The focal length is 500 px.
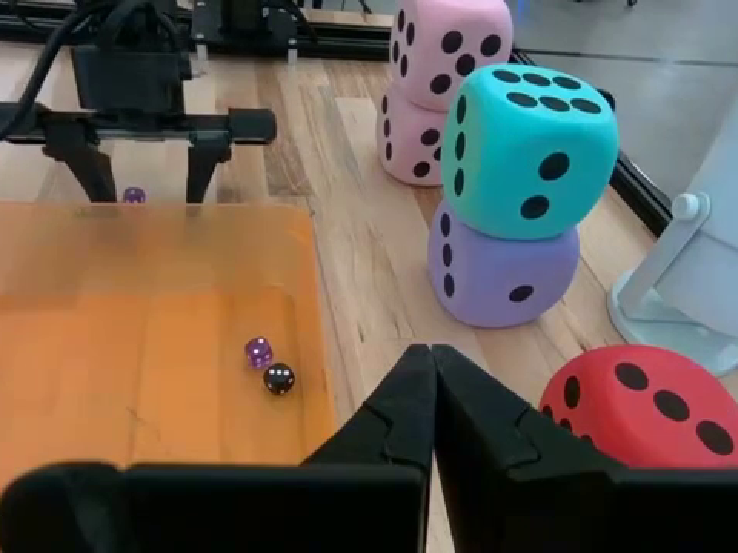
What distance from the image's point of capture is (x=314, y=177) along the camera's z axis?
0.467 meters

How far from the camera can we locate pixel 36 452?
0.861 feet

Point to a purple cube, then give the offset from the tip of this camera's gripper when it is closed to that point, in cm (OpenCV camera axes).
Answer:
(498,274), offset (7.0, -2.1, 21.1)

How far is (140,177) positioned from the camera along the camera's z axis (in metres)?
0.432

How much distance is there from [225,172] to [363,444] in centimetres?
42.8

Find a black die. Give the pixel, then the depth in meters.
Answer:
(279, 378), 0.297 meters

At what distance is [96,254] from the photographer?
323mm

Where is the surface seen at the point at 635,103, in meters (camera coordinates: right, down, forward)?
(1.577, -1.022, 2.900)

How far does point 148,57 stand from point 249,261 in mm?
137

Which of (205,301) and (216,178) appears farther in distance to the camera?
(216,178)

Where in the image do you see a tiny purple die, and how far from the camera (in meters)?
[257, 352], 0.311 meters

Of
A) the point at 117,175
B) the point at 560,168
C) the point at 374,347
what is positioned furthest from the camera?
the point at 117,175

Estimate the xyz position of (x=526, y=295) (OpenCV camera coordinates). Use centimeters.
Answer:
(10.8, 1.3, 33.9)

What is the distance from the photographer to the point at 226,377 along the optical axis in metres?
0.307

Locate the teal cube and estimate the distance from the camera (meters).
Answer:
[529, 148], 0.260 meters

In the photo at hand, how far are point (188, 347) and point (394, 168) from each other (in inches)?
9.88

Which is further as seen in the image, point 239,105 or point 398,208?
point 239,105

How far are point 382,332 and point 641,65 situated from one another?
3.861 meters

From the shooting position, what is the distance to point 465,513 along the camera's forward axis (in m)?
0.076

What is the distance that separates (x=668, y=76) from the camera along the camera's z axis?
3.304 meters

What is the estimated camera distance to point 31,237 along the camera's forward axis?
310mm
